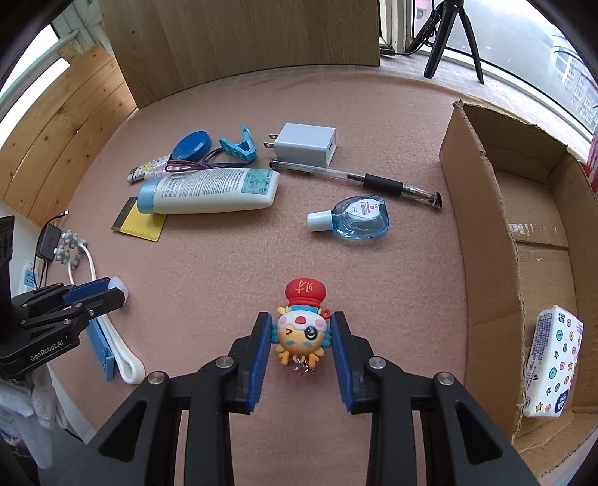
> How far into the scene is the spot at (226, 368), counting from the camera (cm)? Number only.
7.3
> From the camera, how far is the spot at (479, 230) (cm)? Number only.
10.2
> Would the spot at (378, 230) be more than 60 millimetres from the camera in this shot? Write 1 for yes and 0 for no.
1
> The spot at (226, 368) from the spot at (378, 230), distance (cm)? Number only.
11.2
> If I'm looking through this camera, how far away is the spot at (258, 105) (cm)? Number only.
22.9
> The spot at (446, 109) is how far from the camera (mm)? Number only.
184
